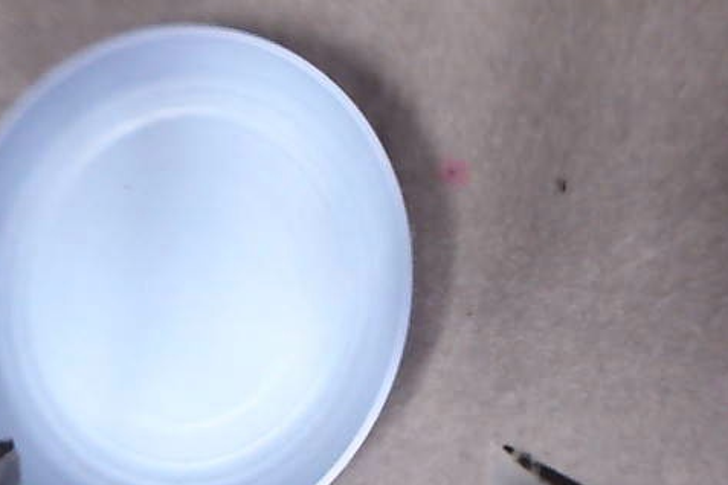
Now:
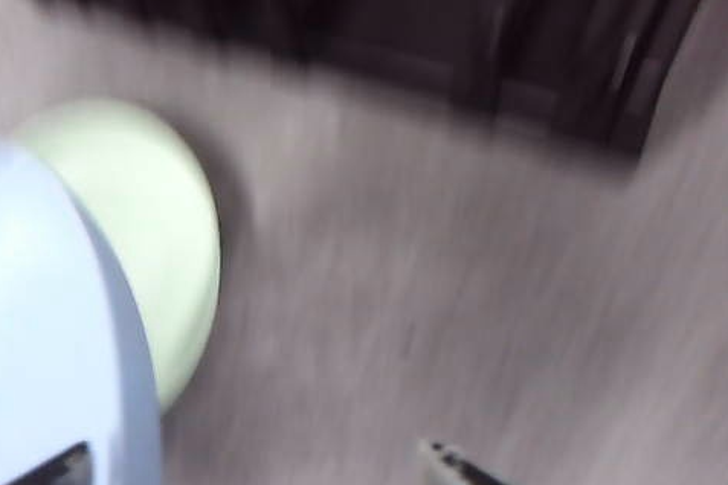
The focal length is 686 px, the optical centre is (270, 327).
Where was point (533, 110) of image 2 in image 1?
out of view
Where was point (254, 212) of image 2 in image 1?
out of view
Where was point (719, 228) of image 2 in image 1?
out of view
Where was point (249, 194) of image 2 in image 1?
out of view
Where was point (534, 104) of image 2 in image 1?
out of view
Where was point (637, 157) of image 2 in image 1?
out of view
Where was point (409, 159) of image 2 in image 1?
out of view
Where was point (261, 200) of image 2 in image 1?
out of view
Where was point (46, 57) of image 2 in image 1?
out of view
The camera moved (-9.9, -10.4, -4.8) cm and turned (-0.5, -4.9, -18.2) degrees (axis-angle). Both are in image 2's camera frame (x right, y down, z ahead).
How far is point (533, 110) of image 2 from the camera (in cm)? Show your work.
Match in image 1: out of view, so can't triangulate
Estimated depth ≈ 32.4 cm
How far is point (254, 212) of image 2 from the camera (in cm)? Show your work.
Match in image 1: out of view, so can't triangulate
Estimated depth ≈ 39.9 cm
